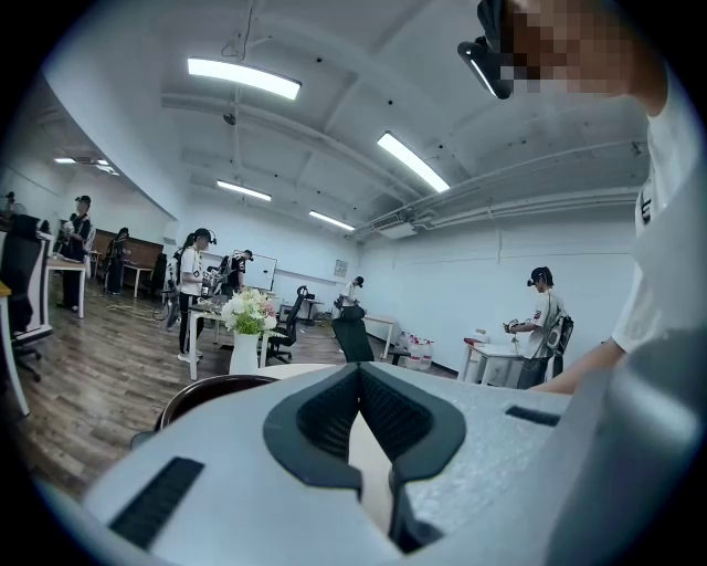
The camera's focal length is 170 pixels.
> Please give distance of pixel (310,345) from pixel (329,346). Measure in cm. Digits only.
42.4
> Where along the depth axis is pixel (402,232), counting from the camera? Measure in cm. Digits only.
417.5
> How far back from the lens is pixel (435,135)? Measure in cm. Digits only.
193.1
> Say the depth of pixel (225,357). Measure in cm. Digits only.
179.7
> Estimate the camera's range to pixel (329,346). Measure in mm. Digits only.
3495
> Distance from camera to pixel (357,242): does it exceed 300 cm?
Yes
